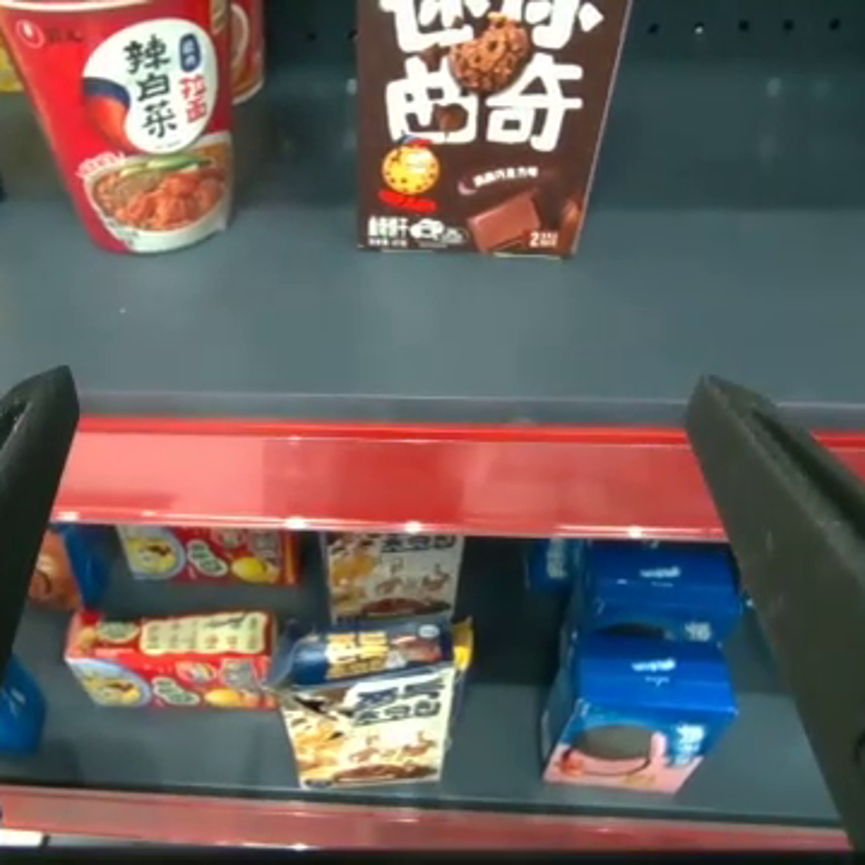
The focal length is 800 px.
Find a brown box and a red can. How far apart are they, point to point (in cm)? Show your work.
Brown box: at (481, 70), depth ≈ 27.1 cm
Red can: at (118, 58), depth ≈ 26.6 cm
Gap across the image ≈ 12.2 cm
Depth gap = 27.1 − 26.6 = 0.5 cm
Straight-line distance = √(gap across the image² + depth gap²) = √(12.2² + 0.5²) = 12.2 cm
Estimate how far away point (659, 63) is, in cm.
44.8
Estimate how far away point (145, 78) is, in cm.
27.5
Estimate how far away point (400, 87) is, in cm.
27.8
